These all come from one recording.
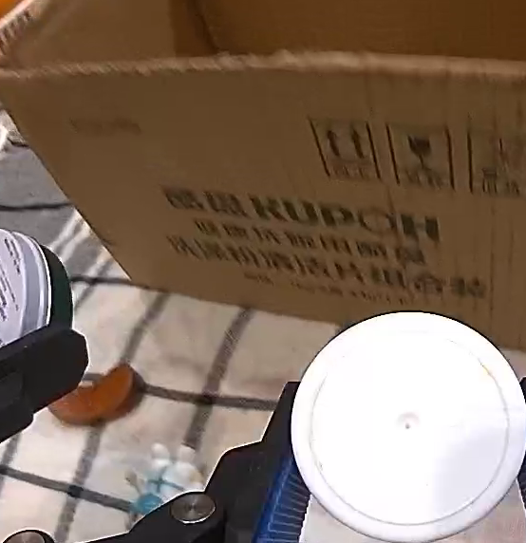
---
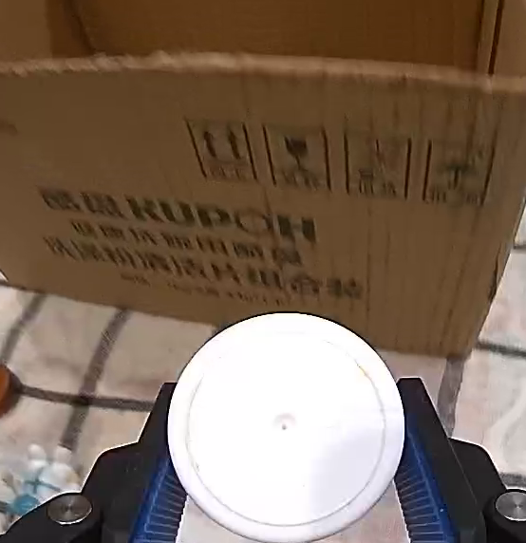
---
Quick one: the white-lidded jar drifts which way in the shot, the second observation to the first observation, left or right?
right

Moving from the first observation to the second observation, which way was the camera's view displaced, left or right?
right

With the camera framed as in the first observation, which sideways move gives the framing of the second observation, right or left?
right

